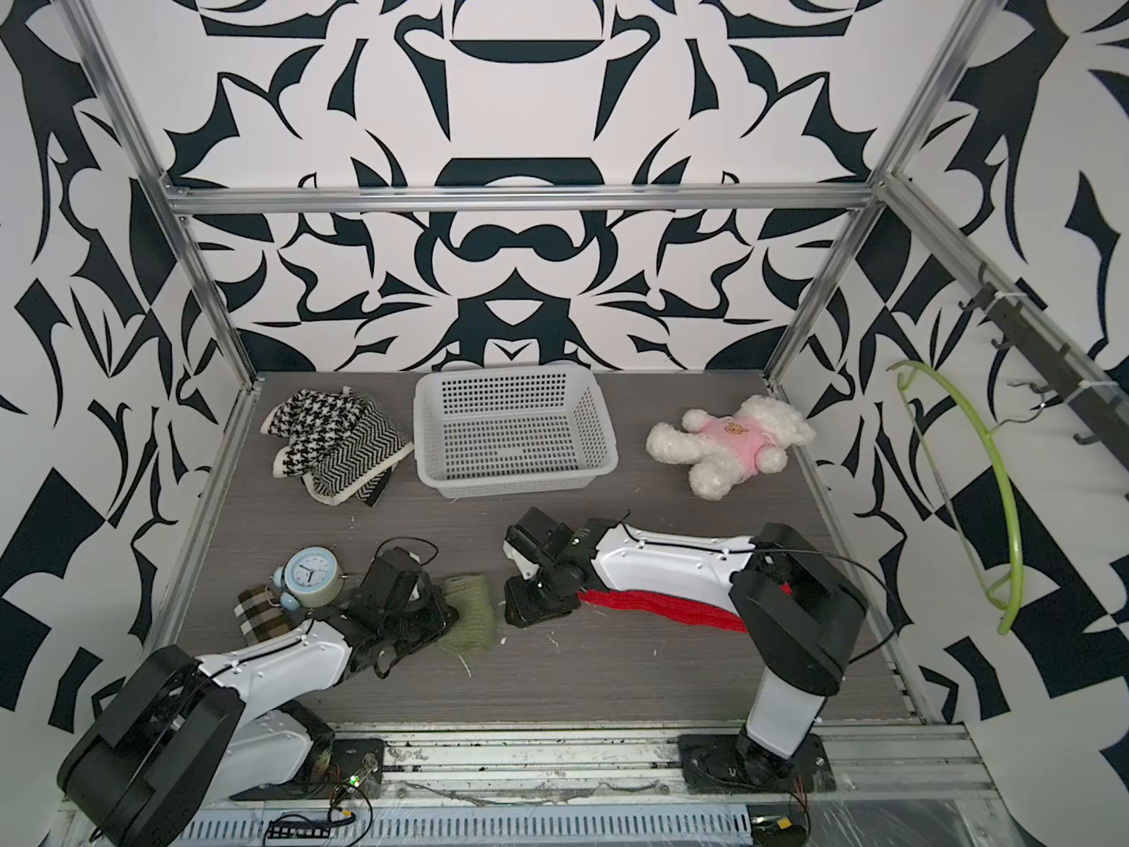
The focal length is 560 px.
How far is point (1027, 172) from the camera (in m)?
0.70
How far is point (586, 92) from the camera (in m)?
0.82
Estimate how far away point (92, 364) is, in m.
0.80
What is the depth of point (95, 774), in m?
0.42
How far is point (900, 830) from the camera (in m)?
0.71
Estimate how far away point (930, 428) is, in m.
0.85
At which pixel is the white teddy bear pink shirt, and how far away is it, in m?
(721, 451), 1.006 m
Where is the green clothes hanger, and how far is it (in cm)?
(992, 591), 68.6 cm
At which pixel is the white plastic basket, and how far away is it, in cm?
(481, 430), 112.0 cm
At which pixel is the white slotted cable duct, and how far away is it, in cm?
(245, 827), 71.4 cm
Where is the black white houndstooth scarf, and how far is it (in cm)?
(340, 443), 96.7 cm
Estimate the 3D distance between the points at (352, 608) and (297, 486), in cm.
38.2
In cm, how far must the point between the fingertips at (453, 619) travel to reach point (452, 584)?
6.4
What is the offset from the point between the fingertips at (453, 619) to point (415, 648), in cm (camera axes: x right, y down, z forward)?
-4.9, 1.2, -8.7
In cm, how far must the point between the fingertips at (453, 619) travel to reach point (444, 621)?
11.1
